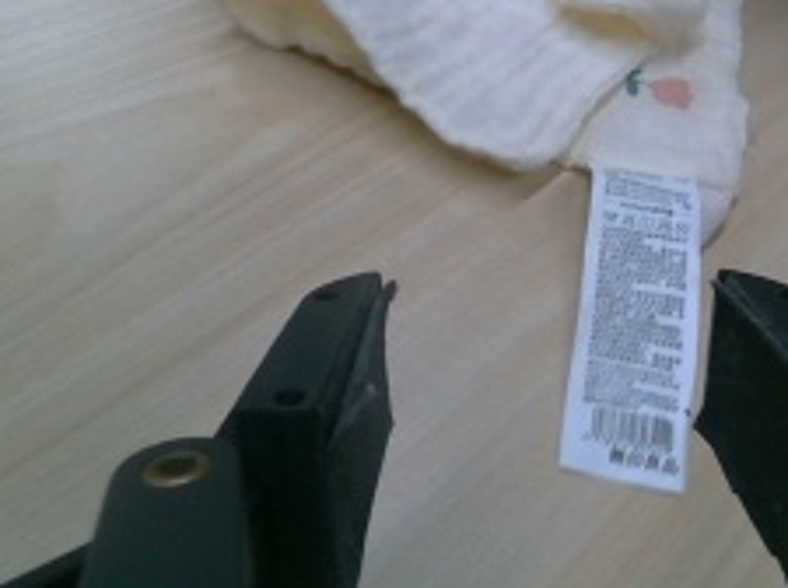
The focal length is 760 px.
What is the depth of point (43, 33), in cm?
20.5
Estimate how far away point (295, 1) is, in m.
0.21
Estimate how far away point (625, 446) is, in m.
0.17
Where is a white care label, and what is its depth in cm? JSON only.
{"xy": [632, 365], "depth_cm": 18.2}
